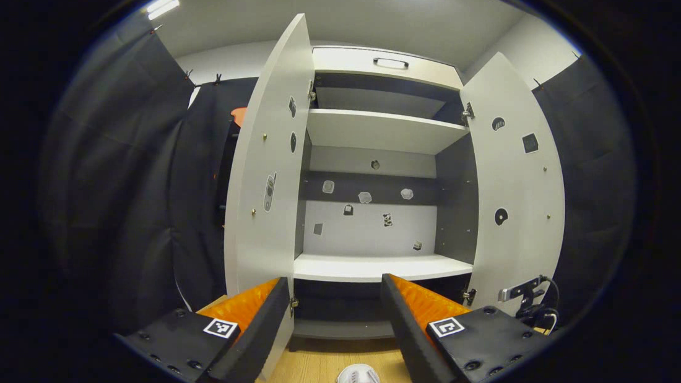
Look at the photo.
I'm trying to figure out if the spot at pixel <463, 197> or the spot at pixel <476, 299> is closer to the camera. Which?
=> spot at pixel <476, 299>
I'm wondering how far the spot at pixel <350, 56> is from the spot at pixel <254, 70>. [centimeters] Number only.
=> 96.0
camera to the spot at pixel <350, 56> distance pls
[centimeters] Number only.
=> 51.5
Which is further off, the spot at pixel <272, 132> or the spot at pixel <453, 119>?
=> spot at pixel <453, 119>
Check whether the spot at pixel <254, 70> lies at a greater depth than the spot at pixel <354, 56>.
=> yes
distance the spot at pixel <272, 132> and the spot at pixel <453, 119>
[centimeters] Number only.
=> 59.7
